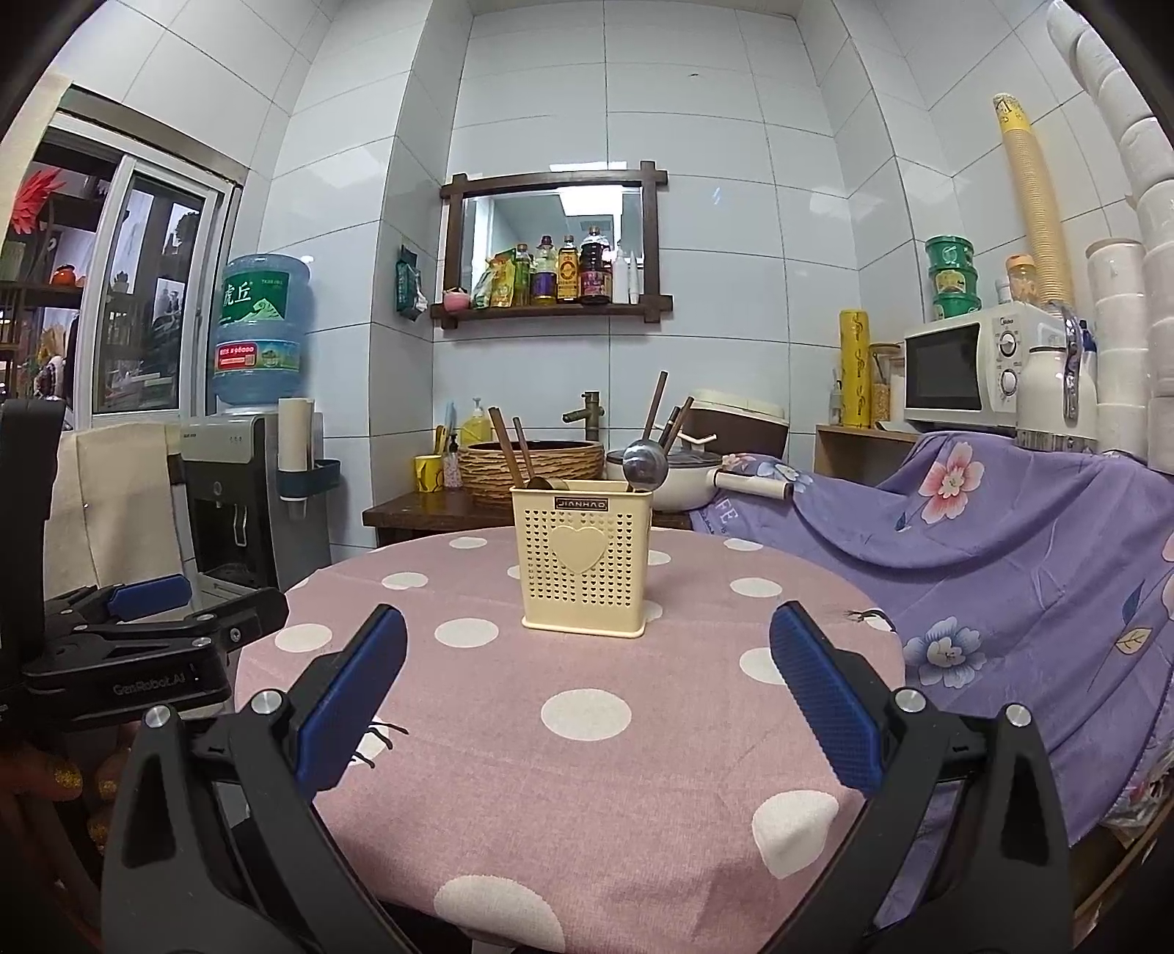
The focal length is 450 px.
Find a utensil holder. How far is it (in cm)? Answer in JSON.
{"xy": [585, 534], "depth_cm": 44.0}
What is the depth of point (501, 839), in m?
0.19
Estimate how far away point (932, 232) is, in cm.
88.6
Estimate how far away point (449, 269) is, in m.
1.37
